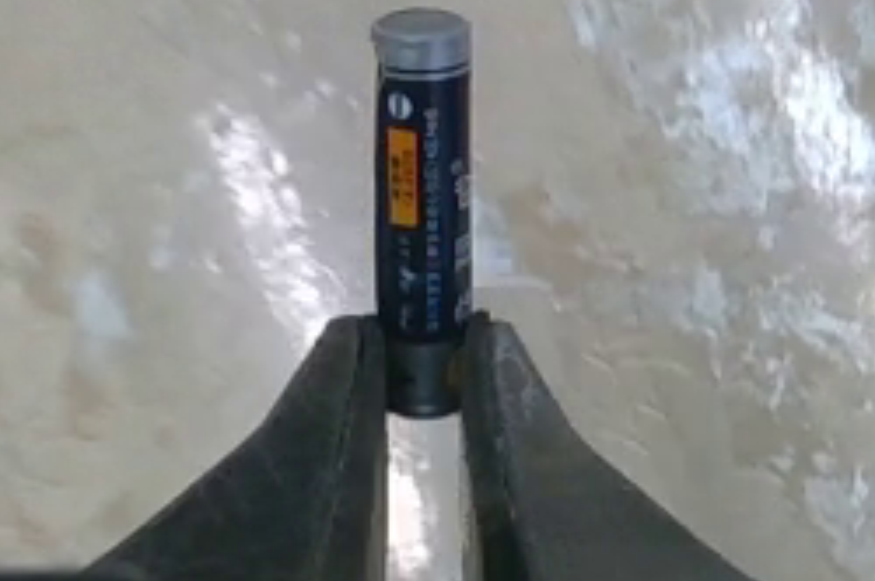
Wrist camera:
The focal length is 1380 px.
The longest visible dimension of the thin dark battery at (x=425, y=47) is 4 cm.
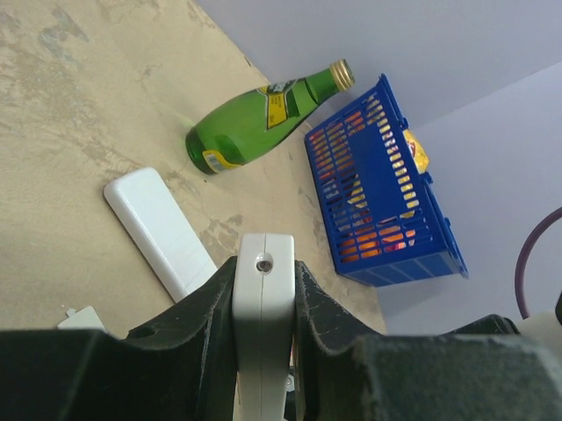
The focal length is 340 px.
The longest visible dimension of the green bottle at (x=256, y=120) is 19 cm.
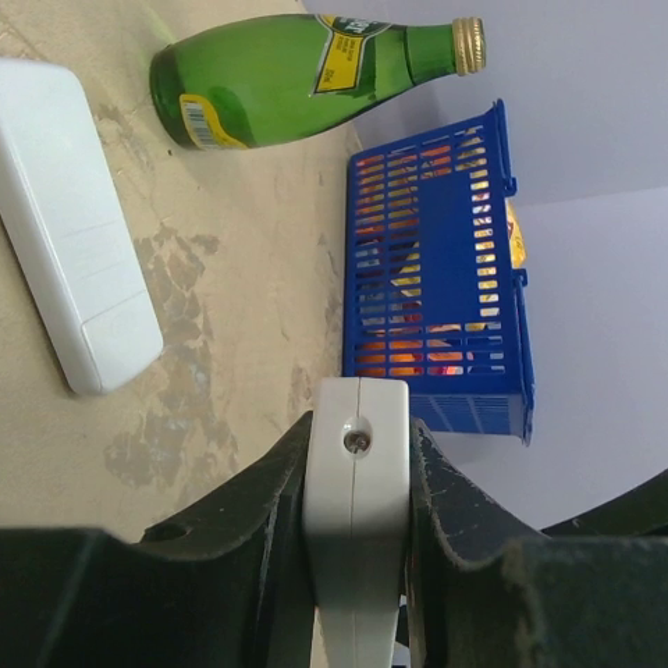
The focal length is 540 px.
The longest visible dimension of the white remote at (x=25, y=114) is 13 cm.
